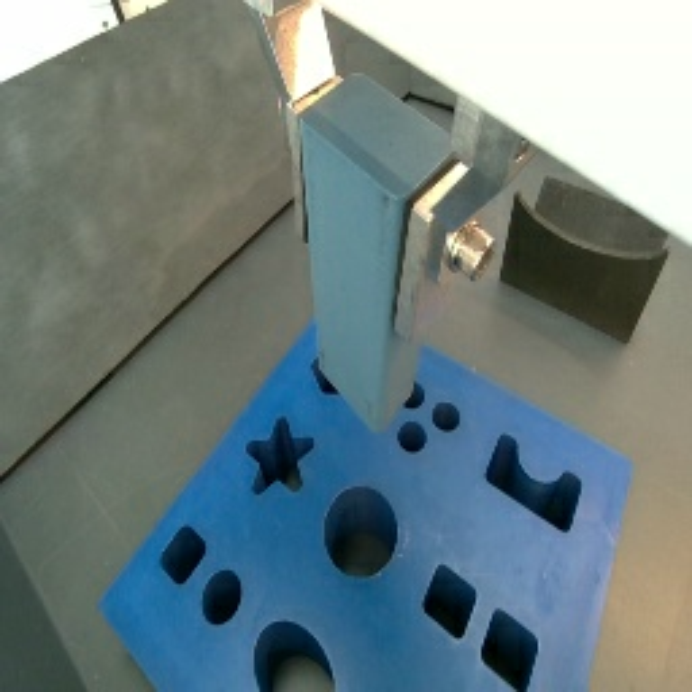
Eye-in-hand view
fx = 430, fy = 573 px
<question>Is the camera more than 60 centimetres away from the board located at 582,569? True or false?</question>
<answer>false</answer>
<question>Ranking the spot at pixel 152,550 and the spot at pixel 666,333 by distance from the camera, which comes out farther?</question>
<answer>the spot at pixel 666,333</answer>
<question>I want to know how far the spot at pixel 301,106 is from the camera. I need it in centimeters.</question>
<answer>12.7 centimetres</answer>
